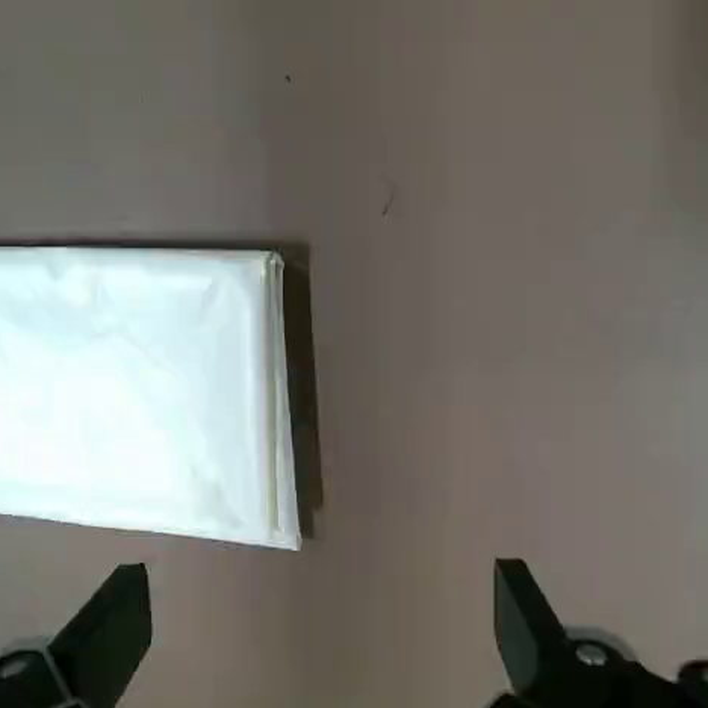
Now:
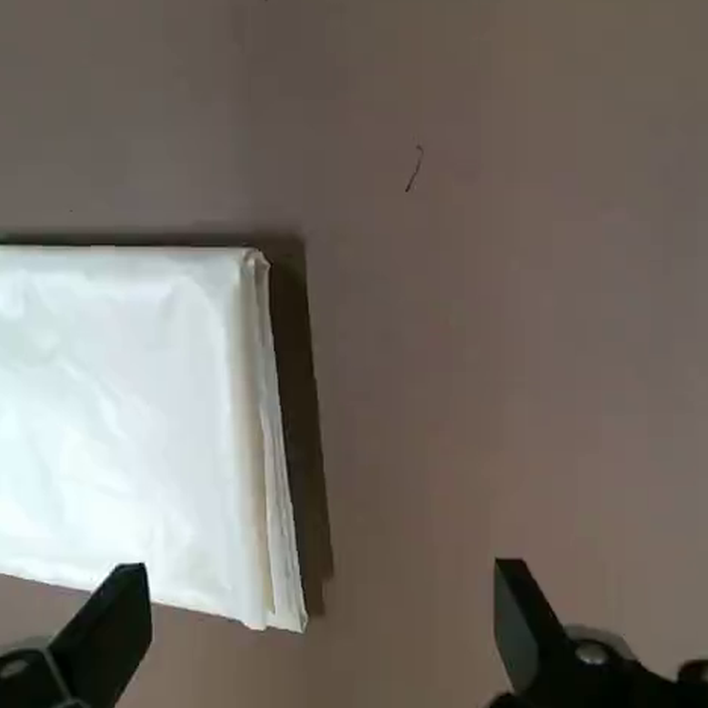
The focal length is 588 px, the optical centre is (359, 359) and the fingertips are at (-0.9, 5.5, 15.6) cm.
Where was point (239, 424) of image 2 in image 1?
[259, 385]
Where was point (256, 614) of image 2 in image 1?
[264, 539]
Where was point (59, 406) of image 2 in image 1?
[110, 374]
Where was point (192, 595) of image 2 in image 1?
[212, 524]
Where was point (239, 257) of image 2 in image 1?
[265, 258]
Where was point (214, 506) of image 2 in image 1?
[234, 451]
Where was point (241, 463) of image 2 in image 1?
[258, 417]
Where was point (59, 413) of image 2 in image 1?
[109, 380]
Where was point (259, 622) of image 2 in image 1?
[265, 544]
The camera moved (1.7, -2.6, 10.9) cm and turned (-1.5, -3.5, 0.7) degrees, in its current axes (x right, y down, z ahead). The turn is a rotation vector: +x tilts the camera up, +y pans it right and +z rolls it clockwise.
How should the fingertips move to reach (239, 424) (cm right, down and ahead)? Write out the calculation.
Same point in image 1: (259, 385)
Lens distortion: small
Corrected for the turn = (259, 385) rotated by (1.5, 3.5, -0.7) degrees = (296, 370)
Disparity in x = 296 - 239 = 57 px
Pixels from centre = 296 - 359 = -63 px
Depth = (focal length * move right - pixels from centre * move ahead) / disparity = (588 * 1.7 - (-63) * 10.9) / 57 = (999.6 - (-686.7)) / 57 = 1686.3 / 57 = 29.6 cm
Right of the camera = (x - centre x) * depth / focal length = (239 - 359) * 29.6 / 588 = -6.0 cm
Down from the camera = (y - centre y) * depth / focal length = (424 - 359) * 29.6 / 588 = 3.3 cm
From the fingertips = (right, down, depth) - fingertips = (-6.0, 3.3, 29.6) - (-0.9, 5.5, 15.6) = (-5.1, -2.2, 14.0) cm
Would the fingertips close on that exact spot? no
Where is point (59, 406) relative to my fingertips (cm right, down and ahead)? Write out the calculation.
Same point in image 1: (110, 374)
Lens distortion: small
Corrected for the turn = (110, 374) rotated by (1.5, 3.5, -0.7) degrees = (152, 361)
Disparity in x = 152 - 59 = 93 px
Pixels from centre = 152 - 359 = -207 px
Depth = (focal length * move right - pixels from centre * move ahead) / disparity = (588 * 1.7 - (-207) * 10.9) / 93 = (999.6 - (-2256.3)) / 93 = 3255.9 / 93 = 35.0 cm
Right of the camera = (x - centre x) * depth / focal length = (59 - 359) * 35.0 / 588 = -17.9 cm
Down from the camera = (y - centre y) * depth / focal length = (406 - 359) * 35.0 / 588 = 2.8 cm
From the fingertips = (right, down, depth) - fingertips = (-17.9, 2.8, 35.0) - (-0.9, 5.5, 15.6) = (-17.0, -2.7, 19.4) cm
Would the fingertips close on that exact spot? no
